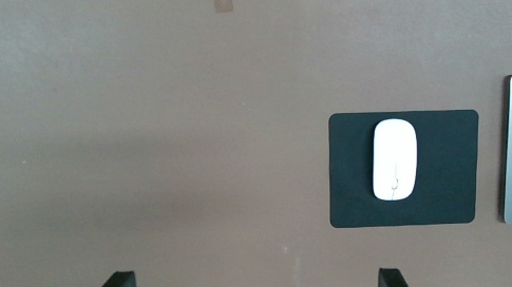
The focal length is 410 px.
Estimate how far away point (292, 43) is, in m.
0.54
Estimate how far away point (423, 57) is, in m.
0.55
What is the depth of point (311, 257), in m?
0.58
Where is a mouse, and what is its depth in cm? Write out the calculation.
Location: (395, 159)
Endpoints: (394, 118), (394, 199)
Span in pixels = 199 - 118 = 81 px
Actual span ~ 11.3 cm
Distance = focal length * actual span / span in pixels = 410 * 11.3 / 81 = 57.2 cm
